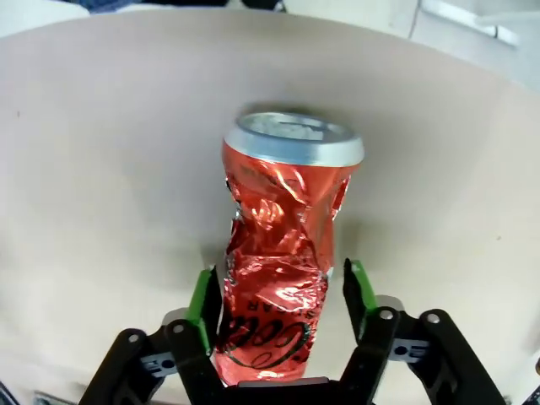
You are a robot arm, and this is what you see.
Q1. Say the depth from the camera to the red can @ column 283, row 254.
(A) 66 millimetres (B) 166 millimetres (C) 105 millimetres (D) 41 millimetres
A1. (C) 105 millimetres

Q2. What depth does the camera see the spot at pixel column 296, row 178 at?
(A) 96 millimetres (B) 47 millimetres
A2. (A) 96 millimetres

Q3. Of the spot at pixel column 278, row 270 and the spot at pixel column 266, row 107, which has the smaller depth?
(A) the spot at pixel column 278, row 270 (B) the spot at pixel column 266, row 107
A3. (A) the spot at pixel column 278, row 270

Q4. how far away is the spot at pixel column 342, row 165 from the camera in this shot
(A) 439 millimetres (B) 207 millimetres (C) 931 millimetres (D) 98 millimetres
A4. (D) 98 millimetres

